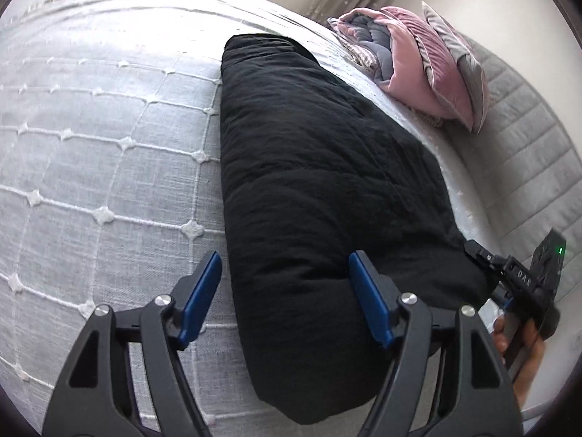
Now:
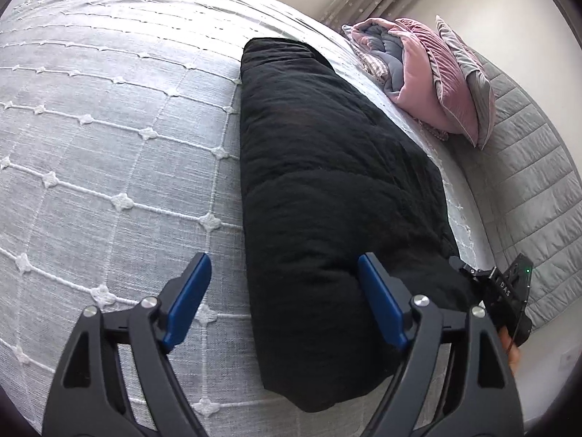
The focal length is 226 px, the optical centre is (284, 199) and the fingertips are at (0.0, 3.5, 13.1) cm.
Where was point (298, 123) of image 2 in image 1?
[277, 120]
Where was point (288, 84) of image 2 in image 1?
[267, 80]
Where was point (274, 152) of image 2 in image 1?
[252, 152]
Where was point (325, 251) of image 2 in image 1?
[309, 256]
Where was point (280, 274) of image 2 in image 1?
[260, 283]
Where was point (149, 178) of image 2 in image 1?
[129, 189]
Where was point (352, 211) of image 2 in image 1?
[337, 213]
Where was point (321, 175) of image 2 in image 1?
[302, 174]
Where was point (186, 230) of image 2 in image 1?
[168, 240]
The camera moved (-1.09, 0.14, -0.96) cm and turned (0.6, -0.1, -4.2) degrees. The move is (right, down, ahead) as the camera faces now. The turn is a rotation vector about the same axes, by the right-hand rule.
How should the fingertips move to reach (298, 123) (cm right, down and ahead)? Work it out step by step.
In image 1: (277, 120)
Lens distortion: small
Without the rotation = (277, 120) rotated by (-0.6, 0.1, 4.2) degrees = (283, 122)
Parallax in x = 283 - 298 = -15 px
Pixels from centre = 283 - 284 = -1 px
Depth = (focal length * move right - pixels from centre * move ahead) / parallax = (226 * (-1.09) - (-1) * (-0.96)) / (-15) = (-246.34 - 0.96) / (-15) = -247.3 / (-15) = 16.5 cm
Right of the camera ~ 1.0 cm
Down from the camera ~ -5.7 cm
From the fingertips = (right, down, depth) - fingertips = (1.0, -5.7, 16.5) - (0.0, 3.5, 13.1) = (1.0, -9.2, 3.4) cm
Between the fingers? no
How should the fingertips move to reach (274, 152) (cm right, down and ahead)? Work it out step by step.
In image 1: (252, 152)
Lens distortion: small
Without the rotation = (252, 152) rotated by (-0.6, 0.1, 4.2) degrees = (256, 152)
Parallax in x = 256 - 274 = -18 px
Pixels from centre = 256 - 284 = -28 px
Depth = (focal length * move right - pixels from centre * move ahead) / parallax = (226 * (-1.09) - (-28) * (-0.96)) / (-18) = (-246.34 - 26.88) / (-18) = -273.22 / (-18) = 15.2 cm
Right of the camera = (x - centre x) * depth / focal length = (274 - 284) * 15.2 / 226 = -0.7 cm
Down from the camera = (y - centre y) * depth / focal length = (152 - 199) * 15.2 / 226 = -3.2 cm
From the fingertips = (right, down, depth) - fingertips = (-0.7, -3.2, 15.2) - (0.0, 3.5, 13.1) = (-0.7, -6.7, 2.1) cm
Between the fingers? no
